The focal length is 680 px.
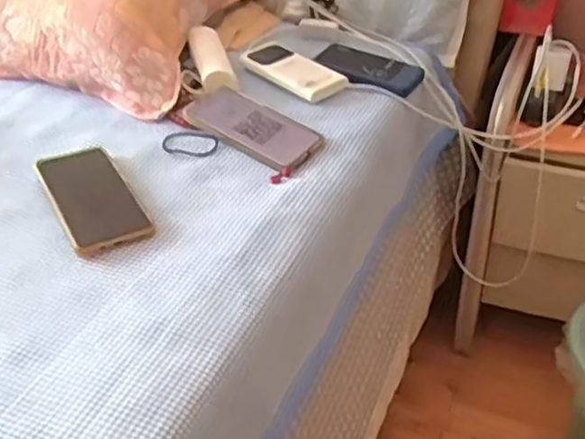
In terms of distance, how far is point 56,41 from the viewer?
0.875 meters

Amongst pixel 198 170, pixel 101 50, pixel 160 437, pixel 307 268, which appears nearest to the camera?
pixel 160 437

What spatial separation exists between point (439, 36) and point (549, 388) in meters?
0.595

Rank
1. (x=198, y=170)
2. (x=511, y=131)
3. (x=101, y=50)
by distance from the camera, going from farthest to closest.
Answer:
(x=511, y=131), (x=101, y=50), (x=198, y=170)

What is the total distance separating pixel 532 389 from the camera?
43.87 inches

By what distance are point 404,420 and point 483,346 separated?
20.1 cm

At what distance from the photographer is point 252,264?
64.4 cm

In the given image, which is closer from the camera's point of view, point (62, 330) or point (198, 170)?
point (62, 330)

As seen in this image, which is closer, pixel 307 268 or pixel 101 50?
pixel 307 268

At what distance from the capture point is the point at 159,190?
0.719m

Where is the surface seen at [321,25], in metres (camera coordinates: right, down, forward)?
(0.043, -0.287, 1.010)

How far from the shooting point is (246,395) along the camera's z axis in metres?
0.595

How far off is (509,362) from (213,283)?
0.718 m

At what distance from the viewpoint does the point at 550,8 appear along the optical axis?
119.2 cm

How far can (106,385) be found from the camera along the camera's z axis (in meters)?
0.537

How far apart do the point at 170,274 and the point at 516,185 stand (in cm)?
56.9

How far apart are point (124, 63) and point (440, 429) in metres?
0.718

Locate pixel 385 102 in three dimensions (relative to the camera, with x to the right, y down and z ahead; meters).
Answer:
(0.119, -0.151, 0.875)

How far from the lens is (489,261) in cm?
105.3

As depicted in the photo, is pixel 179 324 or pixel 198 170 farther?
pixel 198 170

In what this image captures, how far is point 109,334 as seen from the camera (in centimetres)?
56.6

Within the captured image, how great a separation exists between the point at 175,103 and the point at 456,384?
661 millimetres

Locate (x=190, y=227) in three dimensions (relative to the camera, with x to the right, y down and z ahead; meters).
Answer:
(-0.100, 0.008, 0.676)
